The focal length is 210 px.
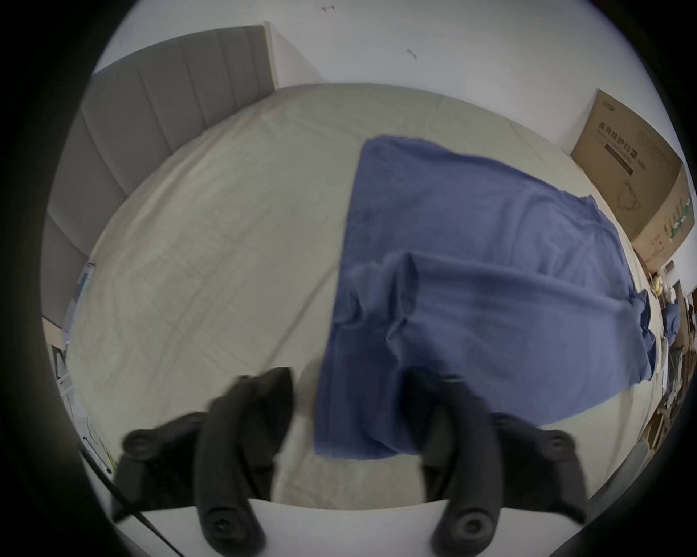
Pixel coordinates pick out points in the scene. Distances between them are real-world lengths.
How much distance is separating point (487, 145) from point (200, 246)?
497 millimetres

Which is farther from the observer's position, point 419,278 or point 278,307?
point 419,278

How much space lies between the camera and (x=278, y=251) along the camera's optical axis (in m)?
0.163

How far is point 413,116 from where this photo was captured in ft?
1.121

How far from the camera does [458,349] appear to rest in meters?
0.136

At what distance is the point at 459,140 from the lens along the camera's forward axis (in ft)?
0.934

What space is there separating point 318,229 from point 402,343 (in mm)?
115

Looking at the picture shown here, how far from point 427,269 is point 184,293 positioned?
0.704 ft

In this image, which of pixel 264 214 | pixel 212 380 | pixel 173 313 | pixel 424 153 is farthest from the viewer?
pixel 424 153

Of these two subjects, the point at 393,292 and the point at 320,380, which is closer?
the point at 320,380

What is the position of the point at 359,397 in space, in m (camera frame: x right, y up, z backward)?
(0.006, -0.074, -0.115)

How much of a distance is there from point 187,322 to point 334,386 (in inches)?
5.01

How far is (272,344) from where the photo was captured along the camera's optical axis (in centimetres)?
12.6

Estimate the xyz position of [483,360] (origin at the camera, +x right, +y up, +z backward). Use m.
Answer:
(0.094, -0.058, -0.118)

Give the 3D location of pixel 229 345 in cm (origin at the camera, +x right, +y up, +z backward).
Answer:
(-8.4, -4.7, -12.4)

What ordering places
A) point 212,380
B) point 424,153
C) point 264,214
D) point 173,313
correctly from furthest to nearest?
point 424,153 > point 264,214 > point 173,313 > point 212,380

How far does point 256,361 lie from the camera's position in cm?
12.0

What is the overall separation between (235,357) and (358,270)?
0.107 meters

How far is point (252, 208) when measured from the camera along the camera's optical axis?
191 millimetres

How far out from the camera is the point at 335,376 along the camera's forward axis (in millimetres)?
114

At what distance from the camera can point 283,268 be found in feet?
0.507

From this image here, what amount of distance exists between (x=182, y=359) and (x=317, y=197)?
19.0cm

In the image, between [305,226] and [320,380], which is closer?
[320,380]
